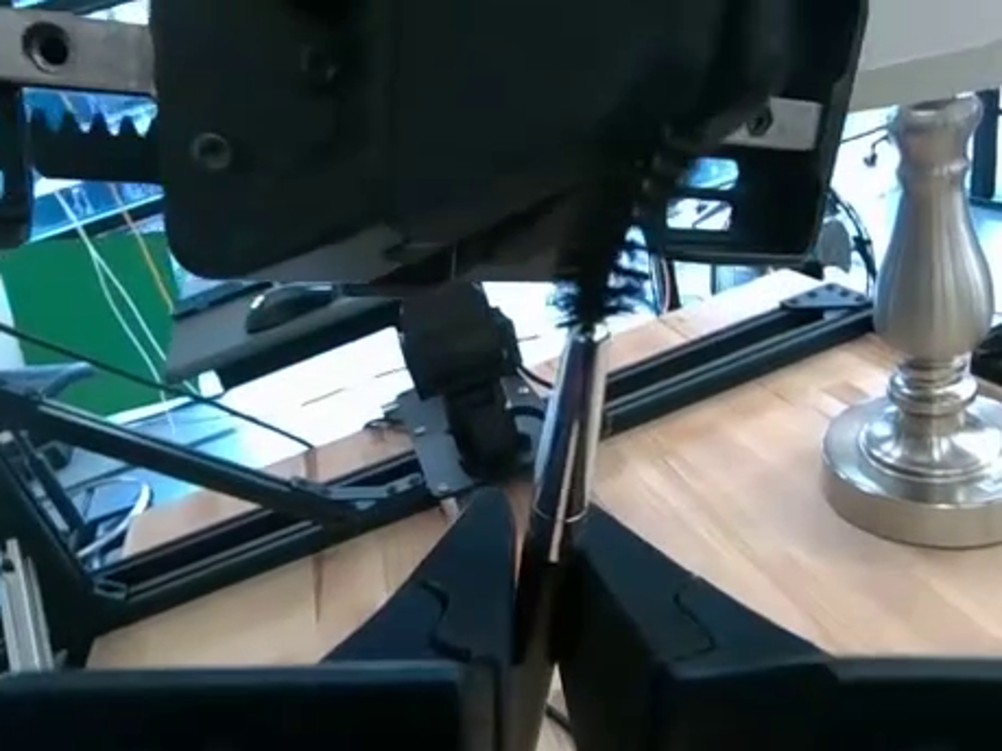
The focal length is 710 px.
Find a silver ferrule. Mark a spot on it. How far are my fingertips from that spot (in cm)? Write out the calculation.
Where the fingertips would meet: at (538, 515), depth ≈ 10.9 cm
Silver ferrule: at (566, 461), depth ≈ 8.7 cm
Ahead = object depth - fingertip depth = 8.7 - 10.9 = -2.2 cm
Right of the fingertips ≈ 0.1 cm
Down from the fingertips ≈ -1.0 cm
Distance = sqrt(ahead^2 + right^2 + down^2) = sqrt((-2.2)^2 + 0.1^2 + (-1.0)^2) = 2.4 cm
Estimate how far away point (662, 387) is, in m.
0.628
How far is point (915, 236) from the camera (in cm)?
37.3
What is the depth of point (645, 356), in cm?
68.0
